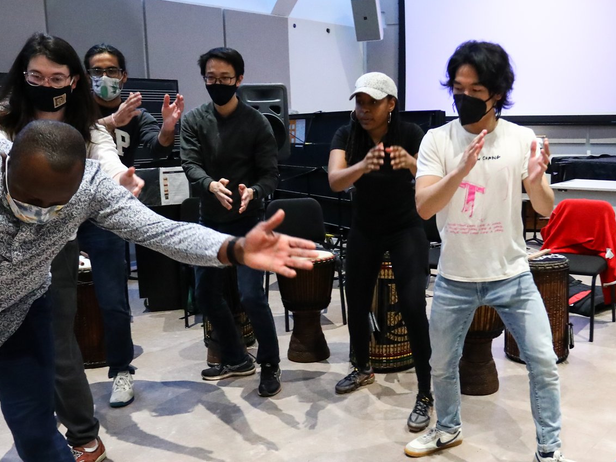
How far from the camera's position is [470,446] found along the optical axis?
9.94 feet

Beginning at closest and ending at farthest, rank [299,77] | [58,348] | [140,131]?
1. [58,348]
2. [140,131]
3. [299,77]

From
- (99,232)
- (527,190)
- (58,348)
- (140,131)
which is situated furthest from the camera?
(140,131)

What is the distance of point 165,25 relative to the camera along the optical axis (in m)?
7.95

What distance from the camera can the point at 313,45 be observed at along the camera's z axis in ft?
32.8

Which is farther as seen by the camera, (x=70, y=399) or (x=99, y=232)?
(x=99, y=232)

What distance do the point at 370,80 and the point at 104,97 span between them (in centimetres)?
171

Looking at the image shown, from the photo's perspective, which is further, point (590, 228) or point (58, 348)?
point (590, 228)

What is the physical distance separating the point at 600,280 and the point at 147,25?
5.47m

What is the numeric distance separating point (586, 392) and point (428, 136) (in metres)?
1.87

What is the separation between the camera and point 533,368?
2540 mm

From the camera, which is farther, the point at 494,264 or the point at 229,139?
the point at 229,139

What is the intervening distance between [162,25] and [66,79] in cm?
552

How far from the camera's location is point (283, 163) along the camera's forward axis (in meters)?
7.67

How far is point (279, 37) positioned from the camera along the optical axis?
364 inches

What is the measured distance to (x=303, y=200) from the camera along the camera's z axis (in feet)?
14.9

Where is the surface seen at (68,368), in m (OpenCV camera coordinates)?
(-0.97, 0.57, 3.00)

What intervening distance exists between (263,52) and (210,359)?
5.59 metres

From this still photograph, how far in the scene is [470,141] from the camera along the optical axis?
259 cm

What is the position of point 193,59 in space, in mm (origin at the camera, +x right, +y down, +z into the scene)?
(-1262, -1937, 8249)

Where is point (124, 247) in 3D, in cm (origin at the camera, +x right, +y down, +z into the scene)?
(-103, 10, 418)

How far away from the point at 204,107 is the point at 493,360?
212cm

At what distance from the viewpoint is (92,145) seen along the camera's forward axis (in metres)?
2.97
